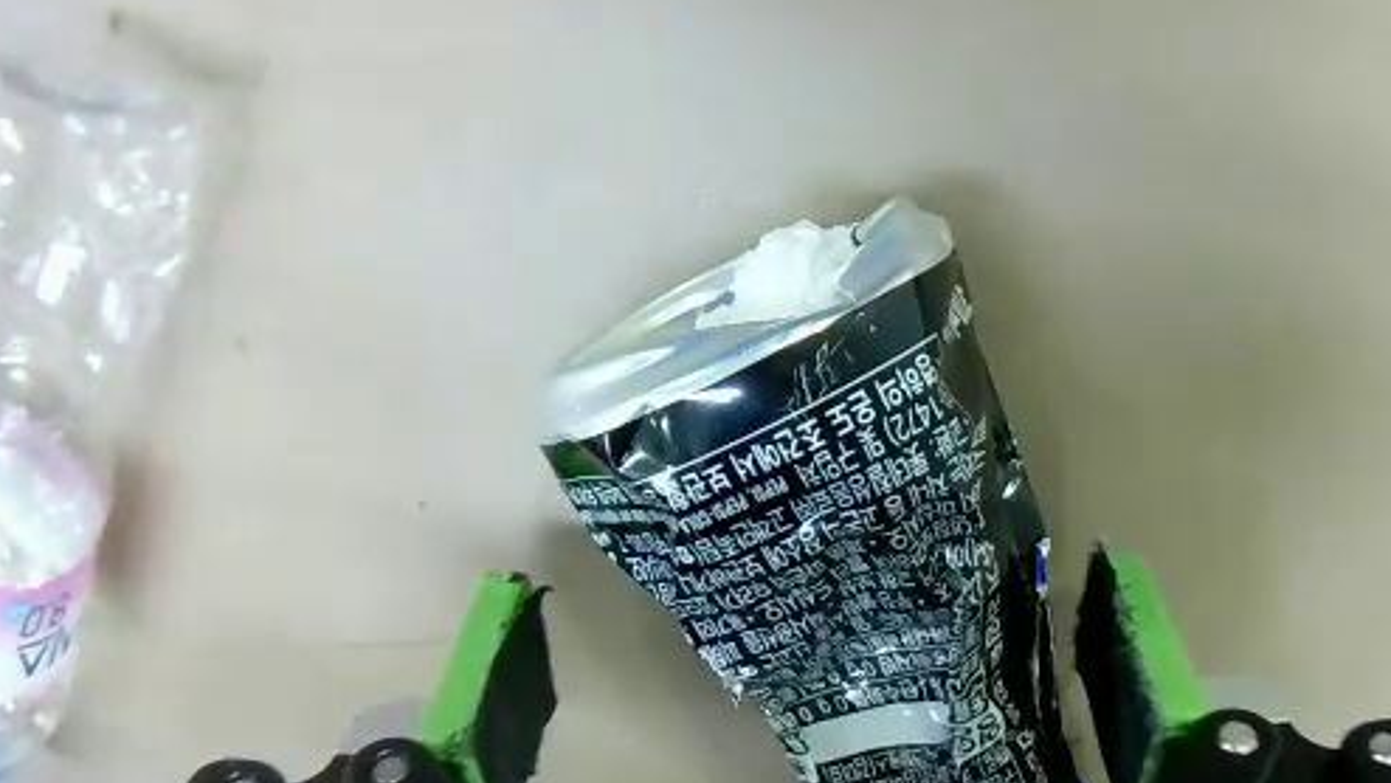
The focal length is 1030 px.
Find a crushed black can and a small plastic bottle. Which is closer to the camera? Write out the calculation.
Crushed black can: at (787, 452), depth ≈ 10.9 cm
Small plastic bottle: at (40, 184), depth ≈ 14.8 cm
Comparison: 10.9 < 14.8
Closer to the camera: crushed black can
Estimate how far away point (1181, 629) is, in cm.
16.4
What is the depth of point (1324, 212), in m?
0.148
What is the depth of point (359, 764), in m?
0.094
